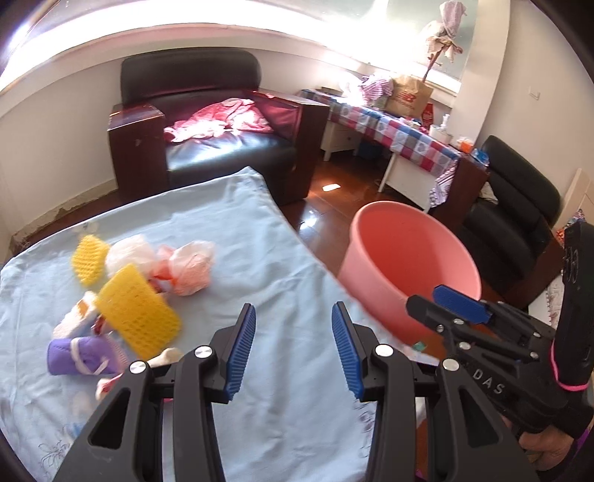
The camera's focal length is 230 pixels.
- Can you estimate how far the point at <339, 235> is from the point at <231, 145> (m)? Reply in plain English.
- ~0.645 metres
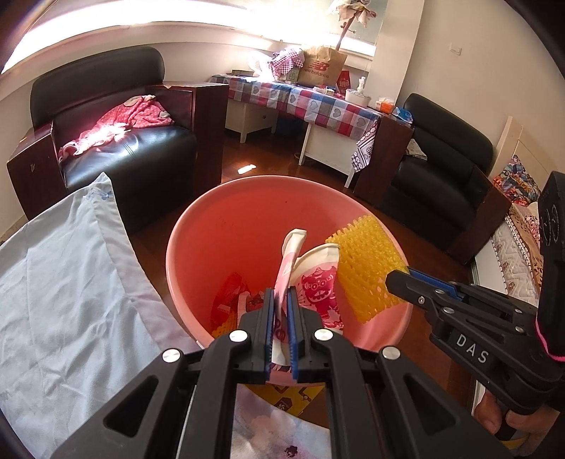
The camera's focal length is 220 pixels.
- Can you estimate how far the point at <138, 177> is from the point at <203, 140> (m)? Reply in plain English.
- ~0.330 metres
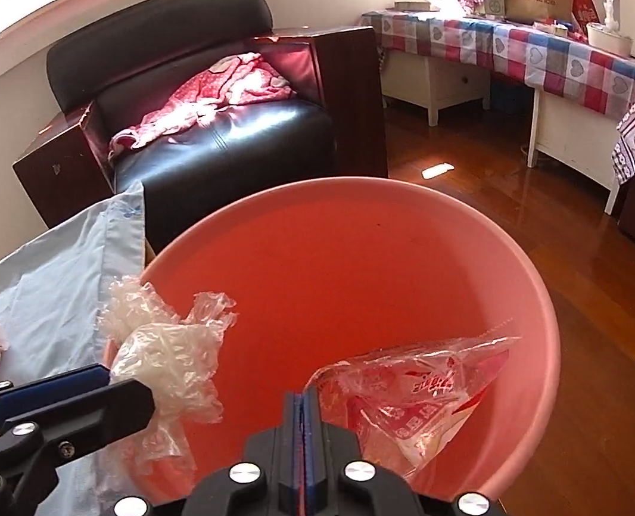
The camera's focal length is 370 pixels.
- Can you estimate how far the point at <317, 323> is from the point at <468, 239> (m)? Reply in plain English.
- ~0.134 metres
